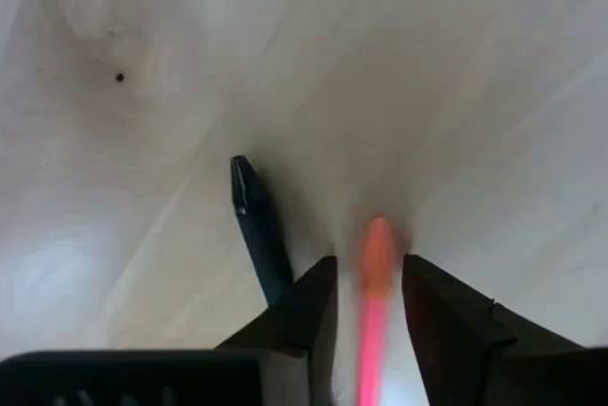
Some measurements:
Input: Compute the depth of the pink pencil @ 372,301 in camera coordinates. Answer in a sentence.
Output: The camera is 0.122 m from the pink pencil @ 372,301.
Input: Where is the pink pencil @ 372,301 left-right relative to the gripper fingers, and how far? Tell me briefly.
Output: Roughly 0.003 m right.
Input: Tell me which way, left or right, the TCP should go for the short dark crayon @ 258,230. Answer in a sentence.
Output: That's left.
